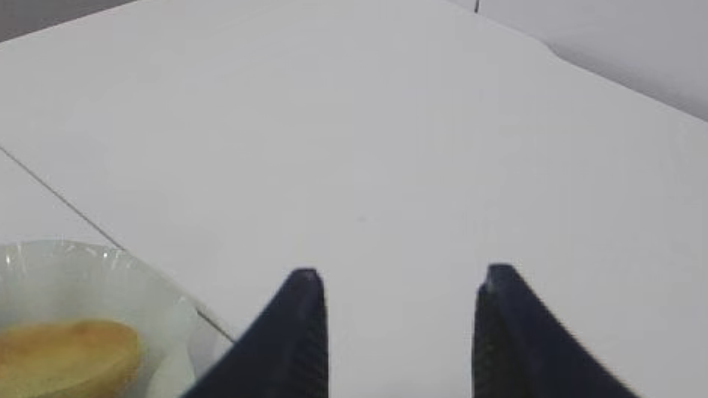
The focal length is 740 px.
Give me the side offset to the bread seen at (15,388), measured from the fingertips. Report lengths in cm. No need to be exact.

Approximately 21 centimeters to the left.

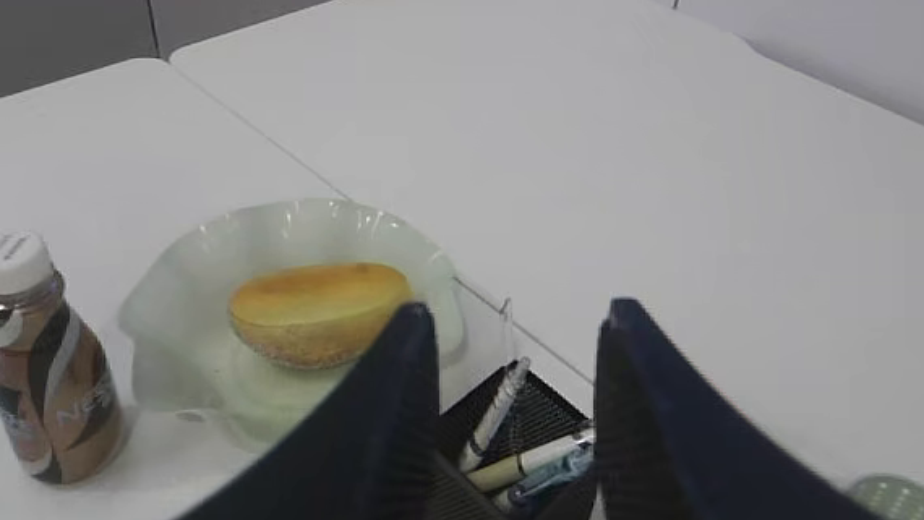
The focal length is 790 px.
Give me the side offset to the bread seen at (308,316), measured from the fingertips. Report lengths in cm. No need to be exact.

Approximately 13 centimeters to the left.

